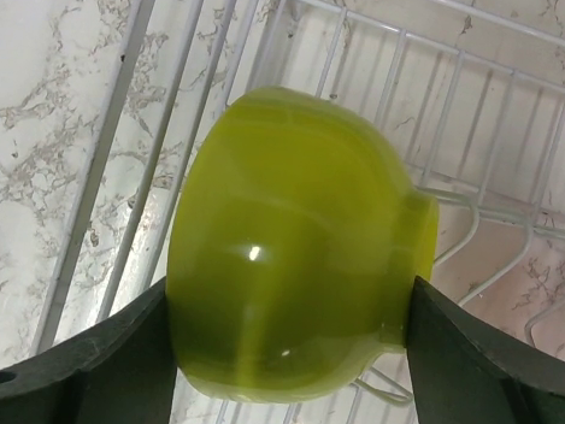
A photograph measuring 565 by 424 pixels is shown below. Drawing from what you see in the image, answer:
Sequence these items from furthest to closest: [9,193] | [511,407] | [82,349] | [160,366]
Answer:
[9,193]
[160,366]
[82,349]
[511,407]

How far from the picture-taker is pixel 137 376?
0.326ft

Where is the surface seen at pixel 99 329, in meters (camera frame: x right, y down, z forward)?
(-0.039, 0.025, 0.102)

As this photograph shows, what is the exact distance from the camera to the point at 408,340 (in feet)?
0.437

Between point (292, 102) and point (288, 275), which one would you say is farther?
point (292, 102)

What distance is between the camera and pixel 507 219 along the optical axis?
250 millimetres

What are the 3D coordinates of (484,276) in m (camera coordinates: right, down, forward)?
(0.110, 0.035, 0.249)

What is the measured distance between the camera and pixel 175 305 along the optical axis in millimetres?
124

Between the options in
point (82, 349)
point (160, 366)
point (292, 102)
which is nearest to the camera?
point (82, 349)

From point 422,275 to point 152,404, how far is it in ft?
0.276

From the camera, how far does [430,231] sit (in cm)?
14.2

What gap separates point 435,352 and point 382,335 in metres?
0.028

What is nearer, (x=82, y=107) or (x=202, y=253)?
(x=202, y=253)

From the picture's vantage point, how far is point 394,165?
14.3 centimetres

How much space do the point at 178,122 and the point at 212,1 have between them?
6.5cm

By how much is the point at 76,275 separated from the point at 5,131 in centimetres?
8.1

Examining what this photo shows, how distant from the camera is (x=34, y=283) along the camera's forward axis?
0.241 metres

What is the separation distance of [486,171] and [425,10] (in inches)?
3.63

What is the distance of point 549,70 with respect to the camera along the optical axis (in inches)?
9.93

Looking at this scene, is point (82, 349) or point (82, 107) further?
point (82, 107)

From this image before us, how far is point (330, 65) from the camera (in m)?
0.248

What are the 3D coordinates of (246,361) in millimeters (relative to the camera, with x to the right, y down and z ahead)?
(-9, 39, 122)

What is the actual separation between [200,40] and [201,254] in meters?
0.162
